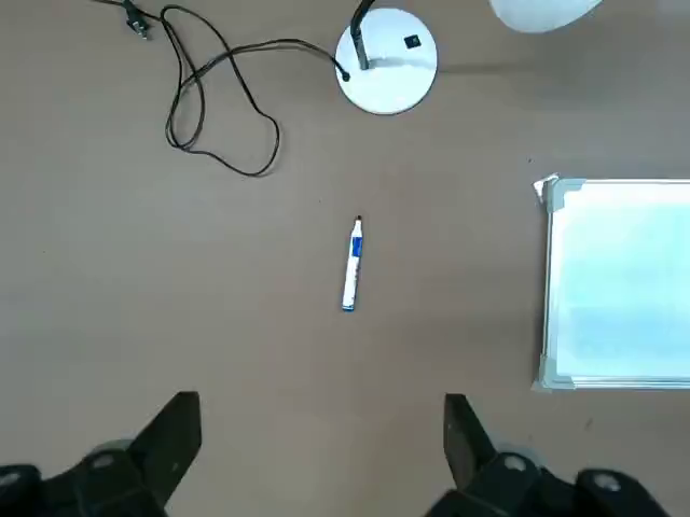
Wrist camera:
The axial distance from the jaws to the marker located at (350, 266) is 44cm.
